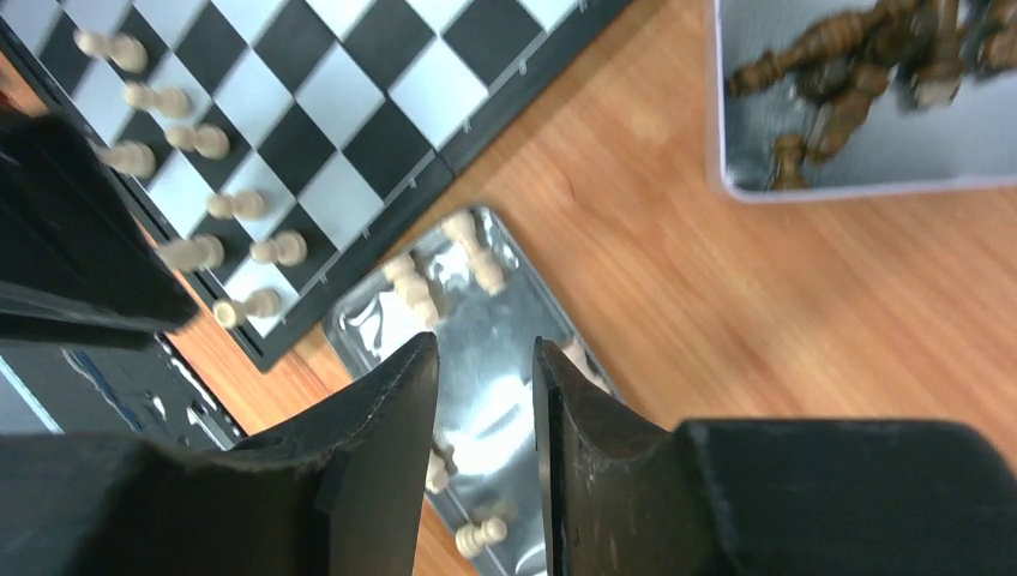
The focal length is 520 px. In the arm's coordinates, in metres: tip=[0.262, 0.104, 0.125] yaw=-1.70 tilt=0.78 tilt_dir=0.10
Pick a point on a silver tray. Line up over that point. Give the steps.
Silver tray: pixel (488, 329)
Going straight down, the gripper lands at: (544, 293)
Error right in the picture ≈ -0.030 m
Error up in the picture ≈ -0.020 m
Picture right, in the arm's axes = (cos(yaw), sin(yaw)) = (cos(-1.70), sin(-1.70)) = (-0.129, -0.992)
Picture up, in the arm's axes = (-sin(yaw), cos(yaw)) = (0.992, -0.129)
Move = error right × picture right + error up × picture up = -0.030 × (-0.129, -0.992) + (-0.020) × (0.992, -0.129) = (-0.016, 0.032) m
Goal = tip + move = (0.262, 0.104) + (-0.016, 0.032) = (0.246, 0.136) m
Length of the move = √((-0.016)² + 0.032²) = 0.036 m
Lined up already (within 0.02 m)? 0.036 ≥ 0.02, so no
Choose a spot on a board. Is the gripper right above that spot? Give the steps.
Board: pixel (361, 93)
Going straight down, the gripper lands at: (544, 293)
Error right in the picture ≈ -0.085 m
Error up in the picture ≈ 0.098 m
Picture right, in the arm's axes = (cos(yaw), sin(yaw)) = (cos(-1.70), sin(-1.70)) = (-0.129, -0.992)
Picture up, in the arm's axes = (-sin(yaw), cos(yaw)) = (0.992, -0.129)
Move = error right × picture right + error up × picture up = -0.085 × (-0.129, -0.992) + 0.098 × (0.992, -0.129) = (0.108, 0.072) m
Goal = tip + move = (0.262, 0.104) + (0.108, 0.072) = (0.370, 0.176) m
Length of the move = √(0.108² + 0.072²) = 0.130 m
Lined up (within 0.02 m)? 0.130 ≥ 0.02, so no
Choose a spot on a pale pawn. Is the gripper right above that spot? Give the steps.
Pale pawn: pixel (263, 305)
Going straight down, the gripper lands at: (544, 293)
Error right in the picture ≈ -0.146 m
Error up in the picture ≈ -0.007 m
Picture right, in the arm's axes = (cos(yaw), sin(yaw)) = (cos(-1.70), sin(-1.70)) = (-0.129, -0.992)
Picture up, in the arm's axes = (-sin(yaw), cos(yaw)) = (0.992, -0.129)
Move = error right × picture right + error up × picture up = -0.146 × (-0.129, -0.992) + (-0.007) × (0.992, -0.129) = (0.012, 0.146) m
Goal = tip + move = (0.262, 0.104) + (0.012, 0.146) = (0.274, 0.250) m
Length of the move = √(0.012² + 0.146²) = 0.146 m
Lined up (within 0.02 m)? 0.146 ≥ 0.02, so no
